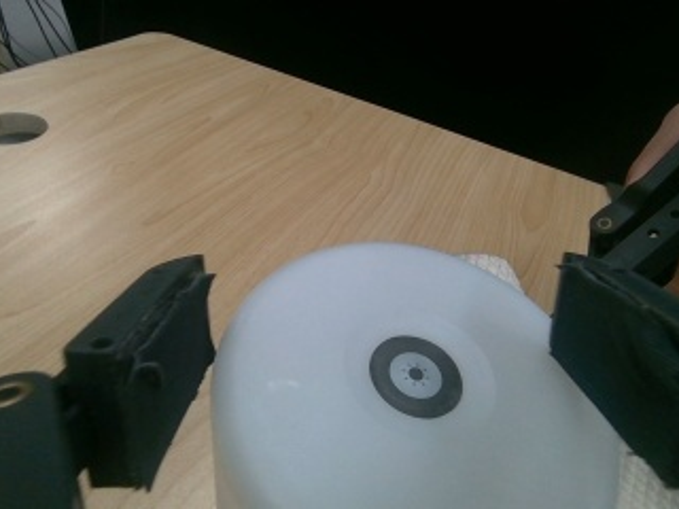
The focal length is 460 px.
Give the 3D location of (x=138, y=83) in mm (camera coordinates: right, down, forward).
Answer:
(-188, -160, 427)

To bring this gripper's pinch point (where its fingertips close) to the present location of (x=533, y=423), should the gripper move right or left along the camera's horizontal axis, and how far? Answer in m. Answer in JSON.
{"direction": "right", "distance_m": 0.027}

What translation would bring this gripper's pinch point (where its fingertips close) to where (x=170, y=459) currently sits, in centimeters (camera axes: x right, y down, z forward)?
(-7.7, 7.6, 7.3)

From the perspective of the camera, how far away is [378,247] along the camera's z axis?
126 mm

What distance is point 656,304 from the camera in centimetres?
7.0

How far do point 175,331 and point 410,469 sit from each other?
4.3cm

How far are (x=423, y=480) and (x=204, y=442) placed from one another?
0.15m

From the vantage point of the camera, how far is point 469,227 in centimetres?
33.9

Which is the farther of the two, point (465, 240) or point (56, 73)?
point (56, 73)

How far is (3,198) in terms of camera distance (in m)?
0.28

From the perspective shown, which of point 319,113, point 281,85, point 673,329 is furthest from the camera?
point 281,85

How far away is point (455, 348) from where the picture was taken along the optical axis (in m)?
0.09

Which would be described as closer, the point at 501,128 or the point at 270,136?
the point at 270,136

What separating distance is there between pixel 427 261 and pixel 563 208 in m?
0.30

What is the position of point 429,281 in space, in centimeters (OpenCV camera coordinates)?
(2.3, 0.7, 11.9)

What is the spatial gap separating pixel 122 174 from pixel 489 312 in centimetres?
29.5

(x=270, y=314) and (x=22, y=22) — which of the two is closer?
(x=270, y=314)

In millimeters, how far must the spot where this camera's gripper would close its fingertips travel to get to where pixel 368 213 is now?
223

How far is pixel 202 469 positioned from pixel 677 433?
172 mm

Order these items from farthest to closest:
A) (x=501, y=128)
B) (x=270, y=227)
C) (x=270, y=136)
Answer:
(x=501, y=128) → (x=270, y=136) → (x=270, y=227)

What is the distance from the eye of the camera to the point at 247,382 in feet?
0.29

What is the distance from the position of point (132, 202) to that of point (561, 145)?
1.728 ft

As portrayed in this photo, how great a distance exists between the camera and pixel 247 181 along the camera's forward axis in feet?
1.11

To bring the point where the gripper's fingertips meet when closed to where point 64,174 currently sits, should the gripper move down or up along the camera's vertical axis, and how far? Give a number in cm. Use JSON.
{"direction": "up", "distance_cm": 6.2}

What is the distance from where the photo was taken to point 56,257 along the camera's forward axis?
0.26 metres

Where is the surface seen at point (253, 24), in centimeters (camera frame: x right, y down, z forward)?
(-14.5, -38.8, 77.0)

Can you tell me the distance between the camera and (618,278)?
79 mm
